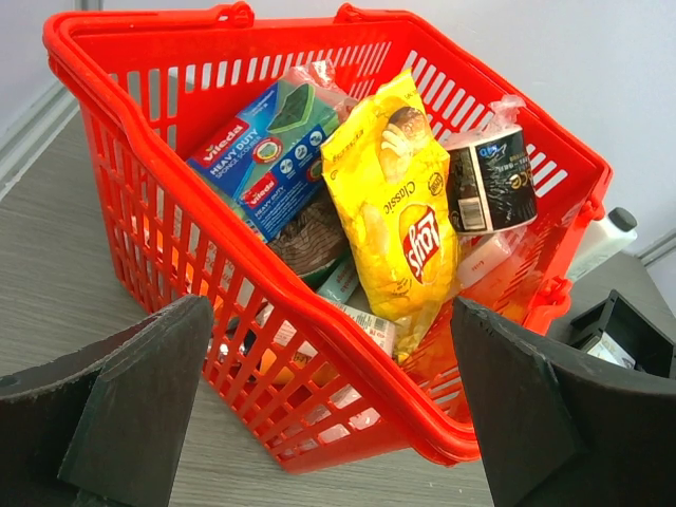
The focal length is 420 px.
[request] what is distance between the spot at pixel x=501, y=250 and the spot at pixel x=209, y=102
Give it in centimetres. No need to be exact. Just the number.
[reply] 33
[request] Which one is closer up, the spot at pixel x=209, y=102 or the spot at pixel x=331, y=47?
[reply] spot at pixel x=209, y=102
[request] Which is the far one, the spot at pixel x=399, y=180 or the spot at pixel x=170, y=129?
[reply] spot at pixel x=399, y=180
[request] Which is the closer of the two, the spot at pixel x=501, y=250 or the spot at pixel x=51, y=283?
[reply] spot at pixel x=51, y=283
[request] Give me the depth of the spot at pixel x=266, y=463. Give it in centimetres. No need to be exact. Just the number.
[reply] 35
